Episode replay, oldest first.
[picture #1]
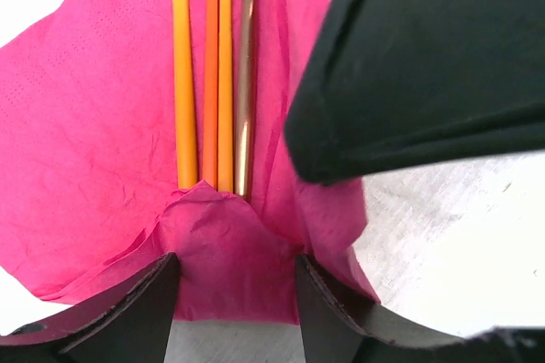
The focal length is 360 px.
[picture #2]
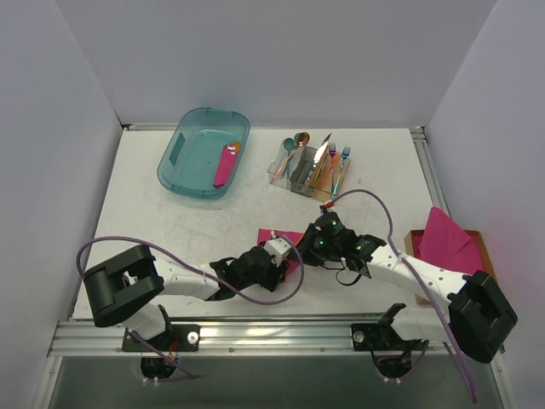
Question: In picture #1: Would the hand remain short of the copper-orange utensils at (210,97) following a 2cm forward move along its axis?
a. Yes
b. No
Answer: a. Yes

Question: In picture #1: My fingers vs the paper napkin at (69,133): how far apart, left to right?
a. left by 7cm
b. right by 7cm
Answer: a. left by 7cm

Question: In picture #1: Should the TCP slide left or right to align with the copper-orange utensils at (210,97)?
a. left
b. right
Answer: a. left

